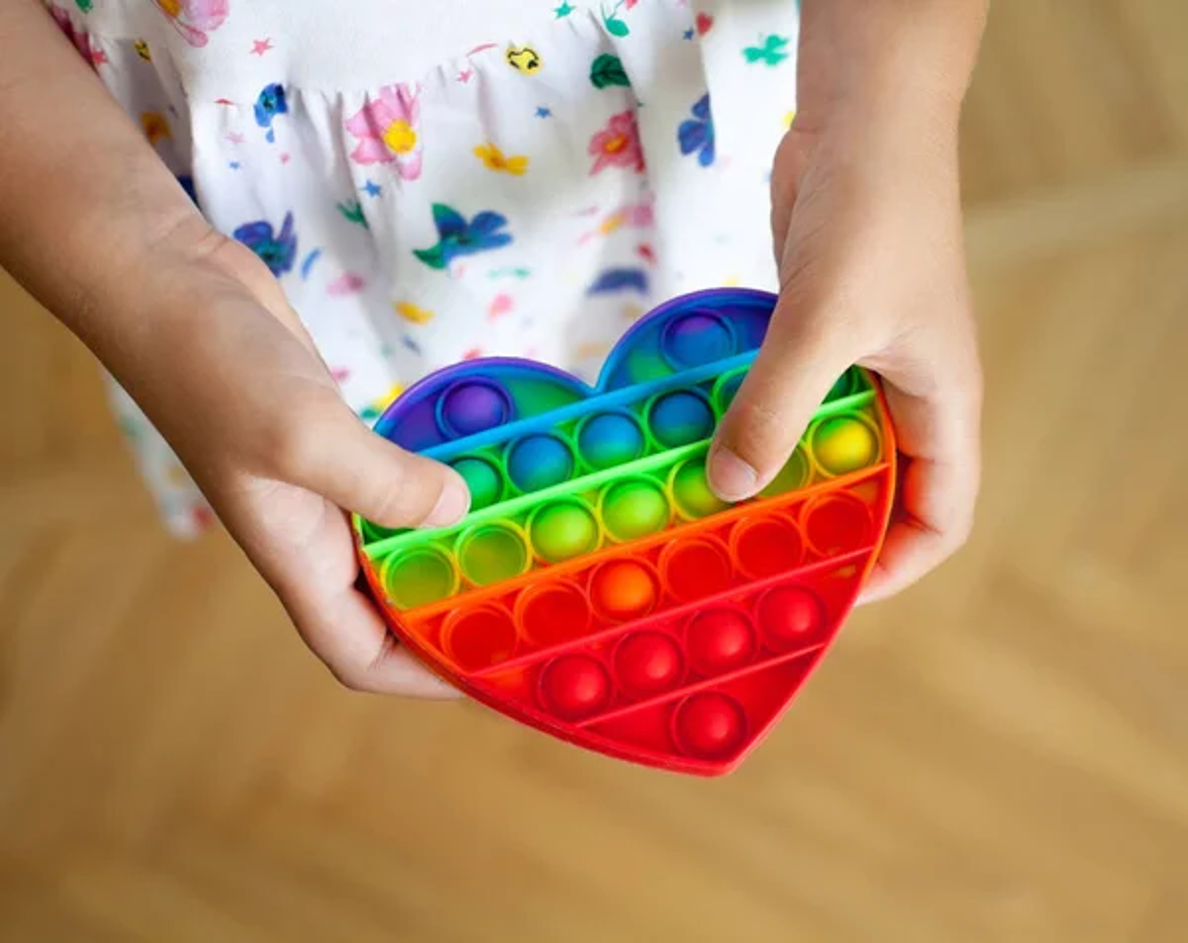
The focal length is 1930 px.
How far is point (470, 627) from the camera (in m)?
0.461
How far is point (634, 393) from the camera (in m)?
0.468
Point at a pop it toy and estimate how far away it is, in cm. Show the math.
Position in the image: (632, 539)
Edge pixels: (367, 571), (890, 512)
Span in pixels = √((890 − 367)² + (571 − 512)²) = 526 px
Real span ≈ 12.6 cm
Depth = focal length × real span / span in pixels = 1930 × 12.6 / 526 = 46.2 cm
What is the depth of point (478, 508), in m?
0.461
